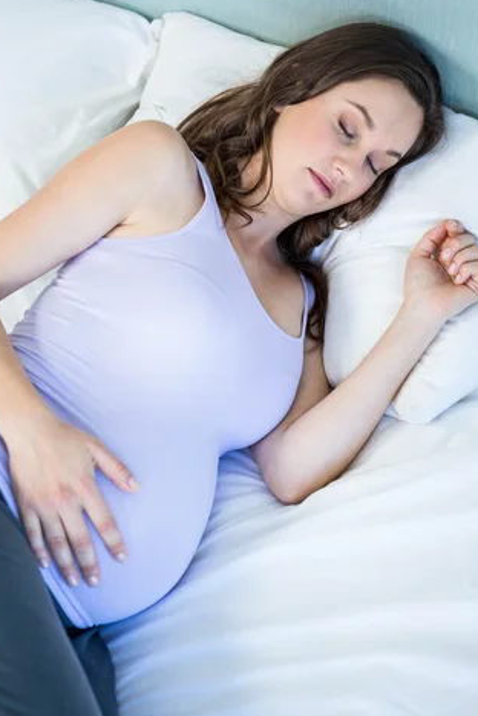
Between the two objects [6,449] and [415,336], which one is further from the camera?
[415,336]

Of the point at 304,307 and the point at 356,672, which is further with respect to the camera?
the point at 304,307

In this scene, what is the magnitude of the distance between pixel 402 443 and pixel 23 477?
1.61 ft

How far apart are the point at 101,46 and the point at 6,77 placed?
182mm

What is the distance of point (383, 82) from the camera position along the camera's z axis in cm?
129

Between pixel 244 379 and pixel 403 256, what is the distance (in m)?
0.31

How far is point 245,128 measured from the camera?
135 cm

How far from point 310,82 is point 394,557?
0.64 m

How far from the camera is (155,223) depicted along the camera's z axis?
1211 mm

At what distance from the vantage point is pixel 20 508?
1.05 meters

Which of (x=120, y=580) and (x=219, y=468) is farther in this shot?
(x=219, y=468)

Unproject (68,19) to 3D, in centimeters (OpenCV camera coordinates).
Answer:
(-29, -58, 164)

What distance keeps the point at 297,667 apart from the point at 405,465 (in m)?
0.30

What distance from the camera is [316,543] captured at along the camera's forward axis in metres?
1.15

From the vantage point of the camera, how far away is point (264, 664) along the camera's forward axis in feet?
3.45

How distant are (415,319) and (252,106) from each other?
1.25 ft

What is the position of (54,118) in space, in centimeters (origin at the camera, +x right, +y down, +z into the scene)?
(-30, -39, 155)

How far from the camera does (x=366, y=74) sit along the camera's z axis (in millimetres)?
1288

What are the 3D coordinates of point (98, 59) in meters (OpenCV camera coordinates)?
(-0.24, -0.51, 1.62)

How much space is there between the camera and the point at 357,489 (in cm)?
120

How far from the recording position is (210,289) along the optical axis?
3.92 ft
